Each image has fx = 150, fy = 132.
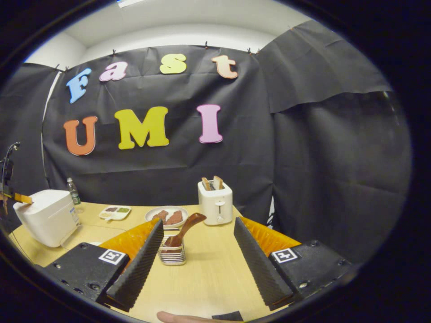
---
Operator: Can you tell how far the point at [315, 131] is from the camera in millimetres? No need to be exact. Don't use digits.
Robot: Six hundred twenty-four millimetres
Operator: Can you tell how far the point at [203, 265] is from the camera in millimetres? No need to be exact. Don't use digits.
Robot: Three hundred thirteen millimetres
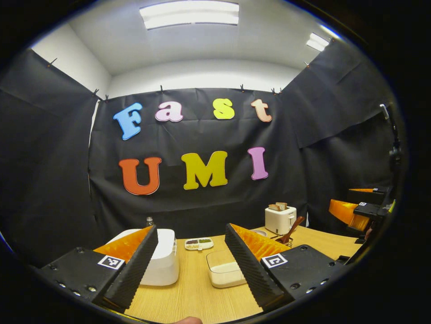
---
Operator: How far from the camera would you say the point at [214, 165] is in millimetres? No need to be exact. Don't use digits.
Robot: One thousand twelve millimetres
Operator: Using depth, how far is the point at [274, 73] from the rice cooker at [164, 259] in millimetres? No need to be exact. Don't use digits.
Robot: Two thousand three hundred fifty-two millimetres
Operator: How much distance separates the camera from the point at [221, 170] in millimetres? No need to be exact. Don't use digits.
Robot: One thousand sixteen millimetres
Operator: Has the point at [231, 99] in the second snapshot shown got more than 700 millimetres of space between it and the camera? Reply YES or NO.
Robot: YES
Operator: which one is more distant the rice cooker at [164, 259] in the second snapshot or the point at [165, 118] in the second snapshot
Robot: The point at [165, 118] in the second snapshot
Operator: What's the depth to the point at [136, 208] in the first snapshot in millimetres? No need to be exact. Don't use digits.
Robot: Six hundred ninety-one millimetres
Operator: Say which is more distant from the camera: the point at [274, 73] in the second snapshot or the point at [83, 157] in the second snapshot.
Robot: The point at [274, 73] in the second snapshot
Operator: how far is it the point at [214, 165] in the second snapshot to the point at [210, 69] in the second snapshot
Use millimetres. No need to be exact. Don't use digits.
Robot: One thousand five hundred eighty-six millimetres
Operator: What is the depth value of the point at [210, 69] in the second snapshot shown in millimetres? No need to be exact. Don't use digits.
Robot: One thousand six hundred millimetres
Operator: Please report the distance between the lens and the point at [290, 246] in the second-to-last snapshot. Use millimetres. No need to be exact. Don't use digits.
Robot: Eighty-one millimetres
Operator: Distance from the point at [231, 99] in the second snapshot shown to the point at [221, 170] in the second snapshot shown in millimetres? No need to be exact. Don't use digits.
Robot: Six hundred eighty-four millimetres
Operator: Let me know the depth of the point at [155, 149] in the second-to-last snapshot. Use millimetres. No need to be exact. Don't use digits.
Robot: Nine hundred twenty-three millimetres
